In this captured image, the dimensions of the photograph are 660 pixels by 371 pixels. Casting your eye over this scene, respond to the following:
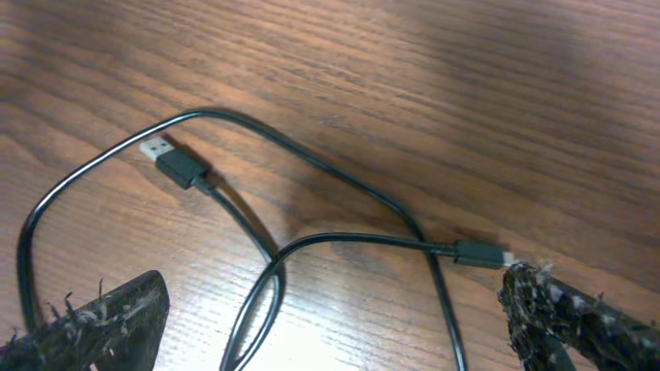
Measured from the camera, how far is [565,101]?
0.167 m

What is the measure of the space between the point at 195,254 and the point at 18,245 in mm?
97

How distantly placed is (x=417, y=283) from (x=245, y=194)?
3.75 inches

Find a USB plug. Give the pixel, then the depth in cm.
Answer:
[169, 163], 16.4 cm

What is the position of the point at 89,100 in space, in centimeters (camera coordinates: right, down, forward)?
(-13.3, -4.7, 18.5)

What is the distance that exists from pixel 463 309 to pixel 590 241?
6.8cm

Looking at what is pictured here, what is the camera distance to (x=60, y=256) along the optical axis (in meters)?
0.174

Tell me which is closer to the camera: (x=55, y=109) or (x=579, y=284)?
(x=579, y=284)

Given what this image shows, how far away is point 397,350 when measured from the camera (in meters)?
0.156

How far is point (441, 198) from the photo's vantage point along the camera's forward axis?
0.164 meters

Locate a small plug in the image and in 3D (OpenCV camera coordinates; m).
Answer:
(476, 253), at (0.068, 0.031, 0.151)

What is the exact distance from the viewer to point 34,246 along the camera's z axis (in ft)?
0.575

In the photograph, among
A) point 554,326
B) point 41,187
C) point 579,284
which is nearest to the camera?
point 554,326

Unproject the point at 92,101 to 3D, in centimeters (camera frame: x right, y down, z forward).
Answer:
(-13.1, -4.6, 18.5)

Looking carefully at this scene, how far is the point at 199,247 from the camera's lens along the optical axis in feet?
0.554

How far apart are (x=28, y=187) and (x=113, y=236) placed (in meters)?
0.058

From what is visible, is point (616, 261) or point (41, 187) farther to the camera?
point (41, 187)

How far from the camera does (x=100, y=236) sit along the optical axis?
6.84 inches

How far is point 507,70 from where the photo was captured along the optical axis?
17.1 cm
